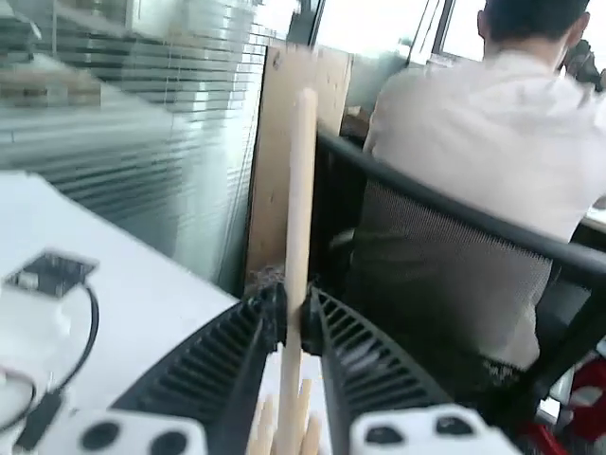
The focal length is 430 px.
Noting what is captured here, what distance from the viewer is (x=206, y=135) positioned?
1077 mm

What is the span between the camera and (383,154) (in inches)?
30.28

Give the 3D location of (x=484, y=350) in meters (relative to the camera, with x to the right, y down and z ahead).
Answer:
(0.266, 0.189, 0.662)

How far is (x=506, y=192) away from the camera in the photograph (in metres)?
0.658

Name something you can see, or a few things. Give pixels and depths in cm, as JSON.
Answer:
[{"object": "single chopstick", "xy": [302, 208], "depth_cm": 13.1}]

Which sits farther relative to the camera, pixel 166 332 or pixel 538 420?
pixel 538 420

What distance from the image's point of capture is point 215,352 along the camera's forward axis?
10.2 centimetres

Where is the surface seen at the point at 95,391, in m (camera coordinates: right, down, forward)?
(-0.184, 0.139, 0.362)

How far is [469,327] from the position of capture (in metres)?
0.646

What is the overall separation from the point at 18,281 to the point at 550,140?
2.219ft

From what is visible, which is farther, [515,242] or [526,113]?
[526,113]

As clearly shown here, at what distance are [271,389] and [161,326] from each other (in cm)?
13.5

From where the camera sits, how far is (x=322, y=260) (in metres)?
0.814

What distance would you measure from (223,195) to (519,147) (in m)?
0.794

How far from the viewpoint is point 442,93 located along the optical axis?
69.7 centimetres

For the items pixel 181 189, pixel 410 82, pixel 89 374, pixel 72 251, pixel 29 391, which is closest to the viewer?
pixel 29 391

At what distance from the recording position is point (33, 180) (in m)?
0.642

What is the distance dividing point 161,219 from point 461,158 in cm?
72.3
